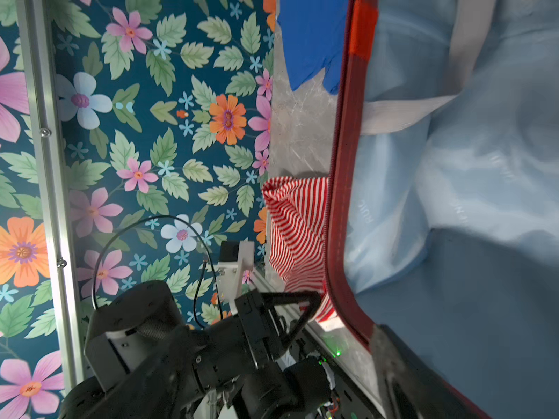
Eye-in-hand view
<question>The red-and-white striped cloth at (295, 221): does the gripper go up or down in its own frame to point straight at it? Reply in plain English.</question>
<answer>In the gripper's own frame, pointing straight at the red-and-white striped cloth at (295, 221) requires the gripper to move down.</answer>
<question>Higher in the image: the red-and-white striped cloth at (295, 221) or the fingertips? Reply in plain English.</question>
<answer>The red-and-white striped cloth at (295, 221) is higher in the image.</answer>
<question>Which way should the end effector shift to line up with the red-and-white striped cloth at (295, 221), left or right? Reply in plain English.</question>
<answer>Relative to the end effector, the red-and-white striped cloth at (295, 221) falls on the right.</answer>
